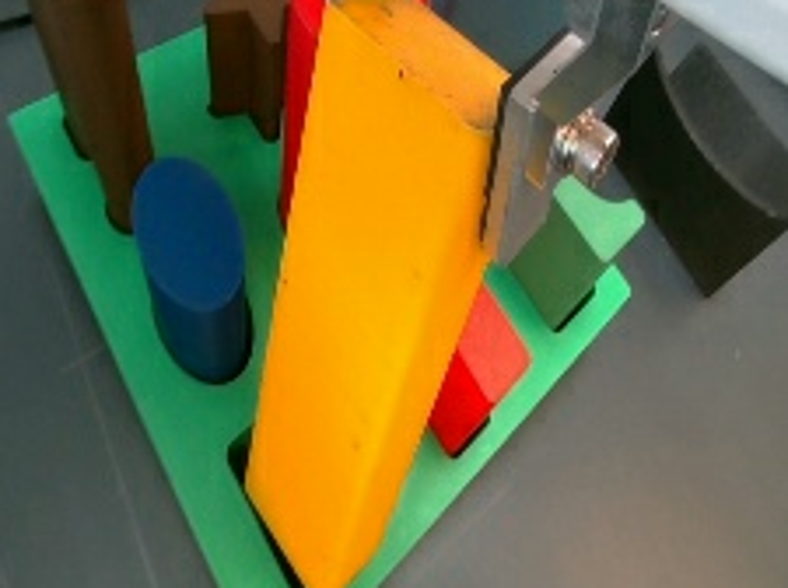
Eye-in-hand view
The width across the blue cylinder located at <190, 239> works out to 0.034 m.
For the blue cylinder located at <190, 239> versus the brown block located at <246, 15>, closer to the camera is the blue cylinder.
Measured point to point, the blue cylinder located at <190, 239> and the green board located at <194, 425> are 0.067 m apart.
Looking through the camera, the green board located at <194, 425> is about 0.235 m away.
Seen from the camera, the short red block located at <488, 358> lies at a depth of 0.219 m.
